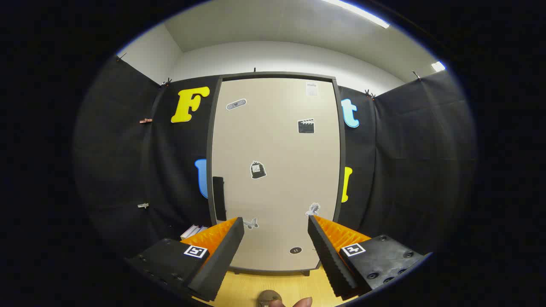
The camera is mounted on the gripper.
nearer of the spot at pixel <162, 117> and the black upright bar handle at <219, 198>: black upright bar handle at <219, 198>
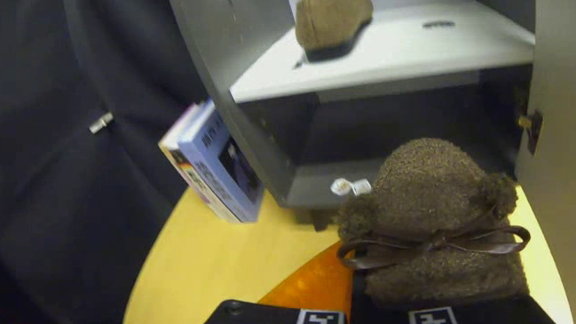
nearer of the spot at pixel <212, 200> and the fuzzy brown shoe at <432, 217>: fuzzy brown shoe at <432, 217>
